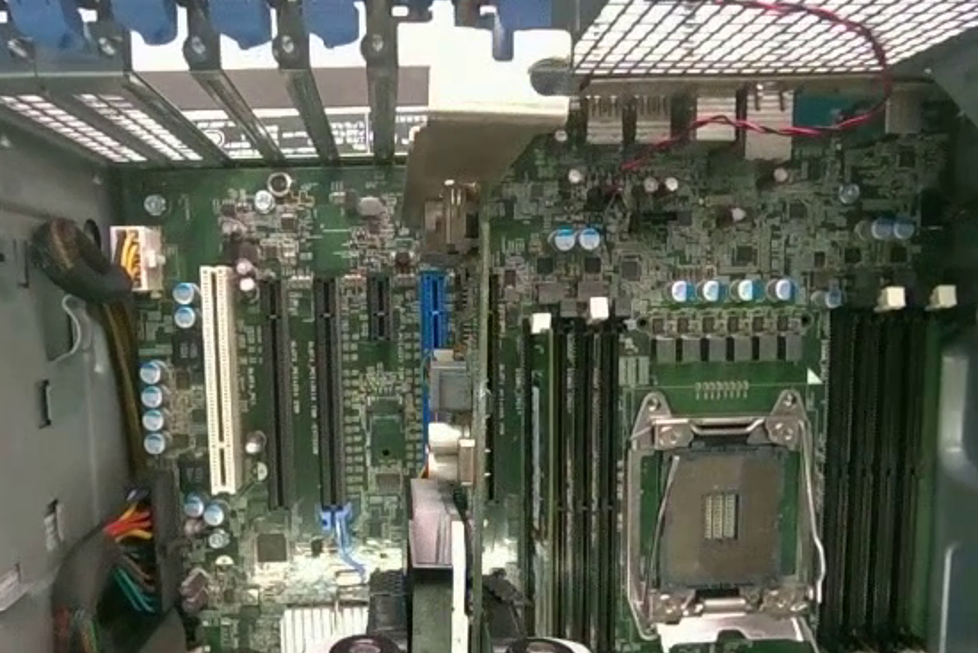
Compared to 1 inch, is the cpu socket wider?
A. Yes
B. No
=> A
In this picture, how far from the camera is the whole motherboard seen at <696, 333>?
A. 10.9 inches
B. 3.0 inches
C. 5.7 inches
=> A
